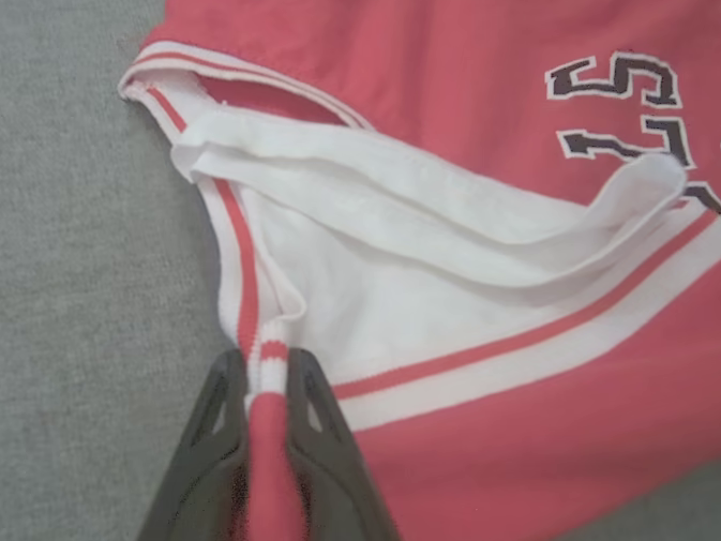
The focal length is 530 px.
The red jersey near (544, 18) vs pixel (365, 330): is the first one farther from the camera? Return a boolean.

true

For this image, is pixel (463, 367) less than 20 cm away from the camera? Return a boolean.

true

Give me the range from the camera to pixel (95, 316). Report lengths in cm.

That's 13.0 cm.

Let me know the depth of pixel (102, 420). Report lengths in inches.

Approximately 4.7 in.

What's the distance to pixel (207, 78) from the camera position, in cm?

Estimated at 17.3 cm.

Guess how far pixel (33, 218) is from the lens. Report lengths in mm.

Roughly 139 mm.

